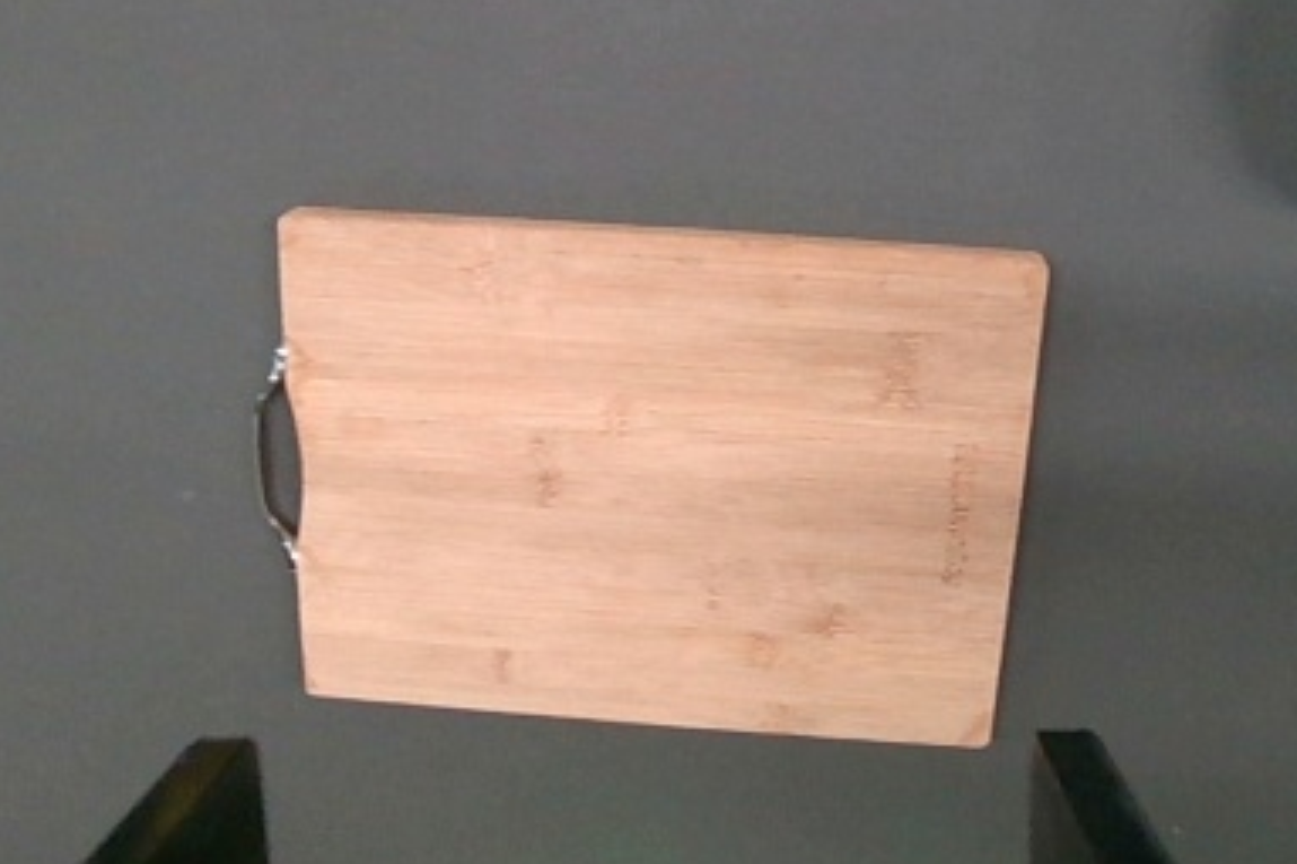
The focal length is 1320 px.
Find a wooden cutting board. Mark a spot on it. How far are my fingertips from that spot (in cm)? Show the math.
Where the fingertips would meet: at (652, 819), depth ~ 16.4 cm
Wooden cutting board: at (638, 476), depth ~ 59.0 cm
Ahead = object depth - fingertip depth = 59.0 - 16.4 = 42.6 cm
Right of the fingertips ~ -3.3 cm
Down from the fingertips ~ 0.6 cm
Straight-line distance = sqrt(ahead**2 + right**2 + down**2) = sqrt(42.6**2 + (-3.3)**2 + 0.6**2) = 42.7 cm
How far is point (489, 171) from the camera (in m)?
0.567
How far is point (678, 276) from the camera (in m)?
0.564
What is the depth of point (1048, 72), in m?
0.543
